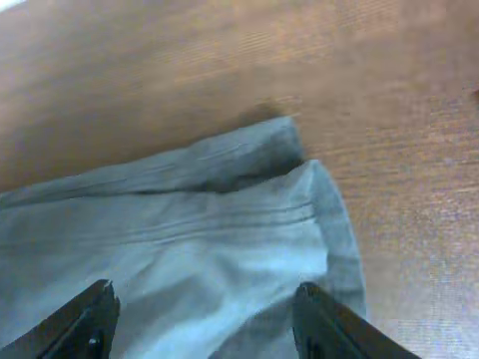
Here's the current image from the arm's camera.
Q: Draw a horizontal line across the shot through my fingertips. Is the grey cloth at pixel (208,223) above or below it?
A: above
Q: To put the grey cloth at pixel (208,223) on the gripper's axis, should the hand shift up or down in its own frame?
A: down
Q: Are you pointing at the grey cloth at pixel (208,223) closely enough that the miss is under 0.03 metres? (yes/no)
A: no
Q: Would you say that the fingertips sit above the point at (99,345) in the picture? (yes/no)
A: yes
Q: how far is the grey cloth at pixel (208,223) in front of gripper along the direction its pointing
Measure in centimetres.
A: 11.9 centimetres
